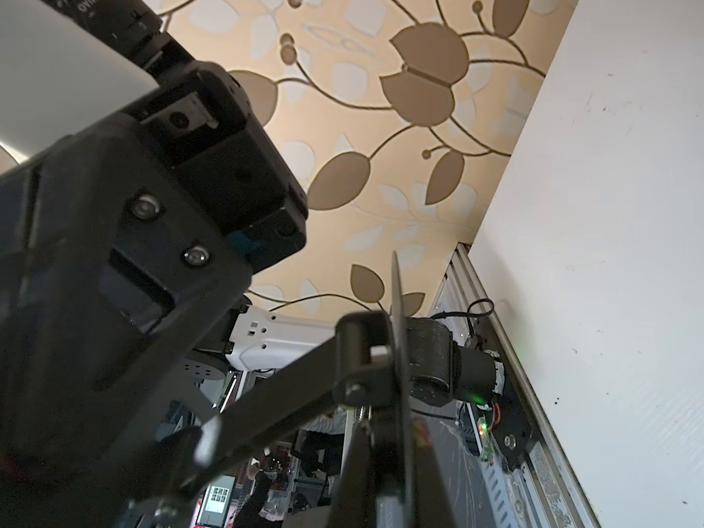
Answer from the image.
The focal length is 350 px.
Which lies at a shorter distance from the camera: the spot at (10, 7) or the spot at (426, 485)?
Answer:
The spot at (426, 485)
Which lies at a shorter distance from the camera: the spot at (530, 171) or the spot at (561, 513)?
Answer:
The spot at (561, 513)
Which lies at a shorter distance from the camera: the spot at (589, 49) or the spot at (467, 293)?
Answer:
The spot at (589, 49)
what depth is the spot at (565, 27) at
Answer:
52.7 centimeters
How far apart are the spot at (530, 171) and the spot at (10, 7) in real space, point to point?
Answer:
54.4 centimeters
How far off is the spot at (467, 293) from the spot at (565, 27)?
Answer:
44.7 centimeters
